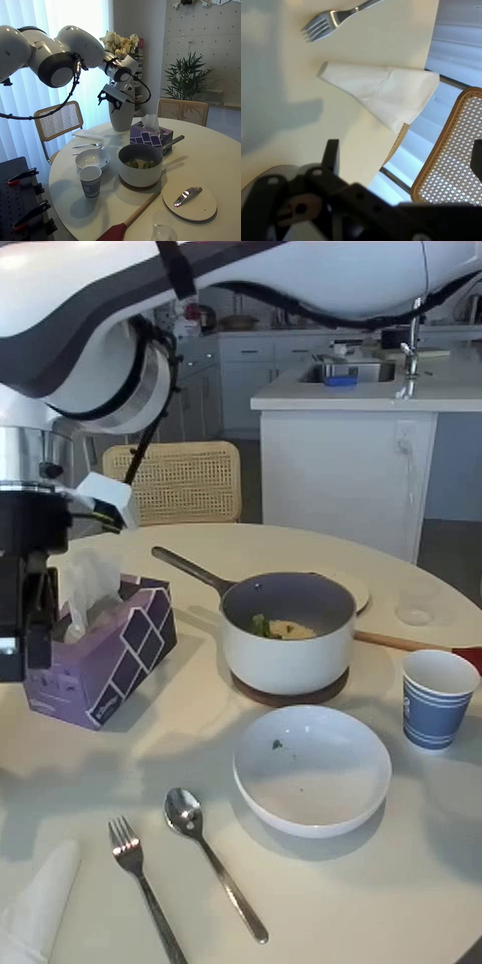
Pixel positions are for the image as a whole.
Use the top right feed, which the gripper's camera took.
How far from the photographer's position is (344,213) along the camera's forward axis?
3.55 inches

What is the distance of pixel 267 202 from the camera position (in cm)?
9.2

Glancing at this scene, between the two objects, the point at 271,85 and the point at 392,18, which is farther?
the point at 392,18

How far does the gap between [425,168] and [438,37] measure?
27.76 inches

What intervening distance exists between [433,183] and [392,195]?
49.2cm

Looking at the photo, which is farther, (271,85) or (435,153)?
(435,153)

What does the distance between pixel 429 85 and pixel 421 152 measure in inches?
32.41

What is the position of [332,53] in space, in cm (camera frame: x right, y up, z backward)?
(-4.0, 9.4, -34.3)

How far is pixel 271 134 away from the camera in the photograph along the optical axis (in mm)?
344

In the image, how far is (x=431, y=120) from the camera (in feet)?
3.973

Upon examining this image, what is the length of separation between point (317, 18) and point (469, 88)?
24.87 inches

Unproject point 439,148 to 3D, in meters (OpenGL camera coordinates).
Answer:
(0.265, -0.094, -0.838)

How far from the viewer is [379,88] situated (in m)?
0.411

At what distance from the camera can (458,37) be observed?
1.166 metres

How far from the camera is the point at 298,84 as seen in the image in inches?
13.23

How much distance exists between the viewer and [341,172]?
44.0 centimetres

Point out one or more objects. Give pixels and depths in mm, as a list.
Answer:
- tissue (377,90): 411 mm

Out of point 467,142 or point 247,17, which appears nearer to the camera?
point 247,17
